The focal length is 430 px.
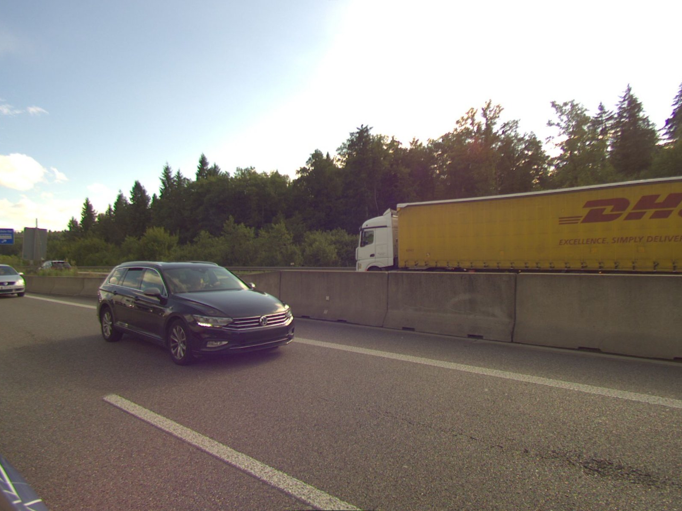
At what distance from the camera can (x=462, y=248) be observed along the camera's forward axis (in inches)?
755

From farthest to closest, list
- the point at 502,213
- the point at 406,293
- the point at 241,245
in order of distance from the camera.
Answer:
1. the point at 241,245
2. the point at 502,213
3. the point at 406,293

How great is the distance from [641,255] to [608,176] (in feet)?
170

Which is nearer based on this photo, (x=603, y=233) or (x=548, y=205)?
(x=603, y=233)

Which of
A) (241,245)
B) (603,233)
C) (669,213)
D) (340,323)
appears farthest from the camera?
(241,245)

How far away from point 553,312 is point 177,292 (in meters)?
6.54

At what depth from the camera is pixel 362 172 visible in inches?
3094

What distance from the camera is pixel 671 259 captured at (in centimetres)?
1452

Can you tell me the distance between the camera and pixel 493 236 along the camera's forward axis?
18255mm

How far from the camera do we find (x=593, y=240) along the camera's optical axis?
52.3 ft

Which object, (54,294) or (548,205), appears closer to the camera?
(548,205)

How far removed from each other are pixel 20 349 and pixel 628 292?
9956 millimetres

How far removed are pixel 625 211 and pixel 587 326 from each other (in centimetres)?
1091

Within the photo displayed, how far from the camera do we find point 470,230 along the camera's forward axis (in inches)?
746

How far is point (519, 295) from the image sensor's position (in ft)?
24.3

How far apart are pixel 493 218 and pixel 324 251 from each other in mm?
23019

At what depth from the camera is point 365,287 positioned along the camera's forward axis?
9.58m

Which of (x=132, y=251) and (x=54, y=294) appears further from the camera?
(x=132, y=251)

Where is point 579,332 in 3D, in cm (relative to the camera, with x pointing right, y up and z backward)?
(377, -118, -676)

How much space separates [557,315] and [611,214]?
1091cm

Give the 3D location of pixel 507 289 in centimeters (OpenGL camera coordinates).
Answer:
(294, -59, -754)

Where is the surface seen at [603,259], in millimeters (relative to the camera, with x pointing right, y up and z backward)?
(9589, -125, -15634)

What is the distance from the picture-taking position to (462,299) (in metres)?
8.07
